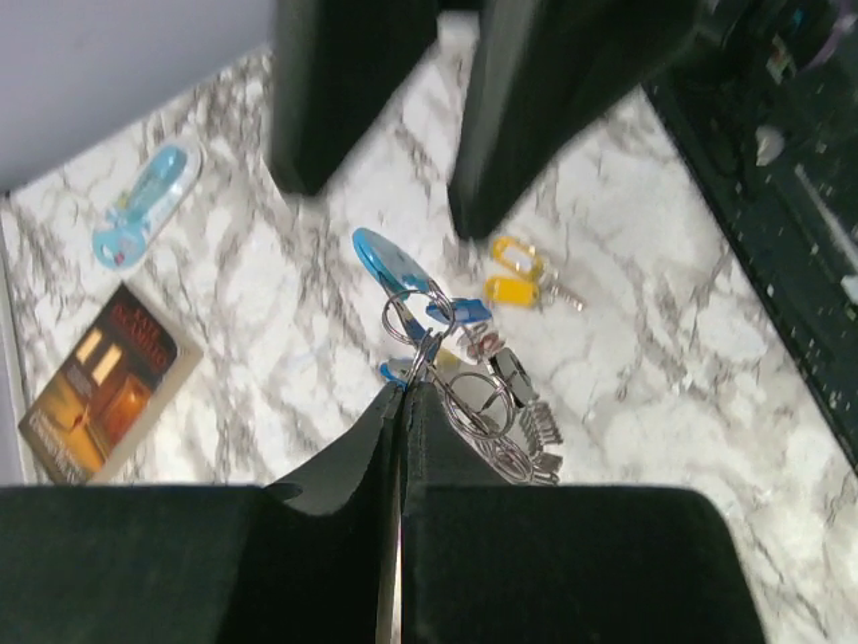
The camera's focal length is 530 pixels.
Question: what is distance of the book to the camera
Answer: 528 mm

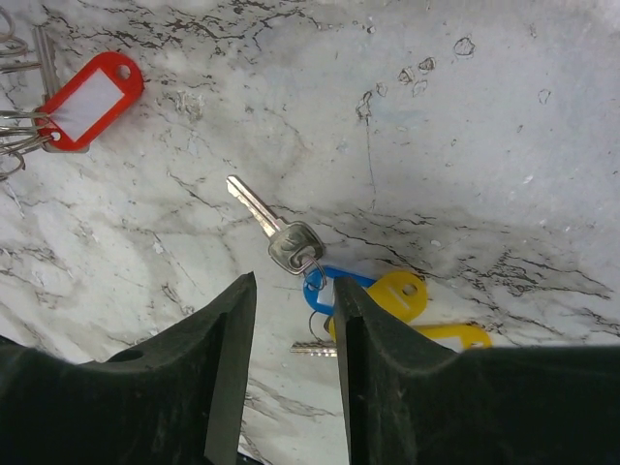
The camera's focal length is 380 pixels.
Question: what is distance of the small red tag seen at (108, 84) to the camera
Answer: 155 mm

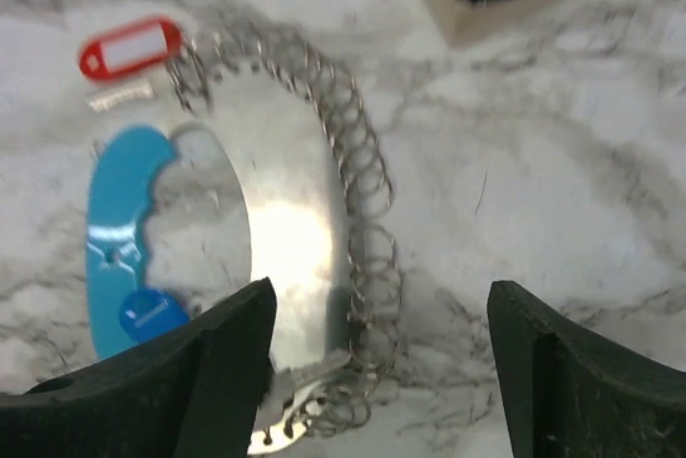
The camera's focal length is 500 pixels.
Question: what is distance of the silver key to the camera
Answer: 216 mm

